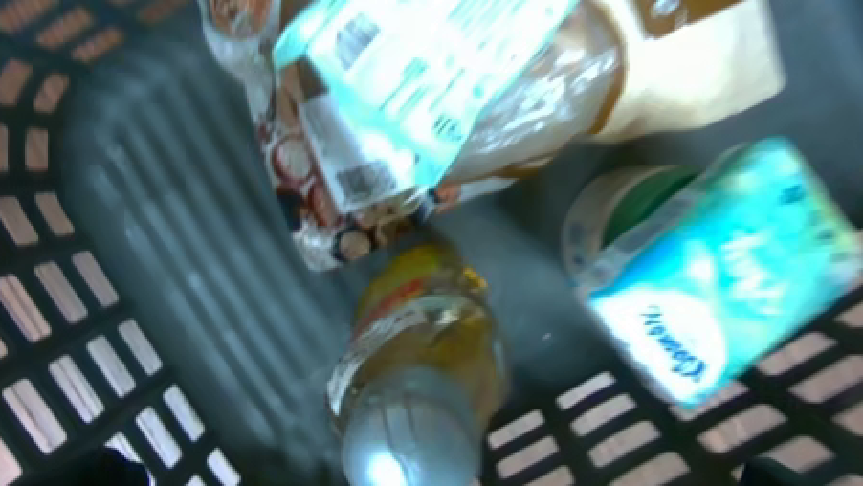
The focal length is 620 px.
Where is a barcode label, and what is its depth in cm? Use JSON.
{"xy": [360, 31], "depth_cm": 21.7}
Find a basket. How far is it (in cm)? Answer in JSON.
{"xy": [23, 98], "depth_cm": 23.9}
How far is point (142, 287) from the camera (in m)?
0.287
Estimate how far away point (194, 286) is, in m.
0.293
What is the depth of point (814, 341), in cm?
23.0
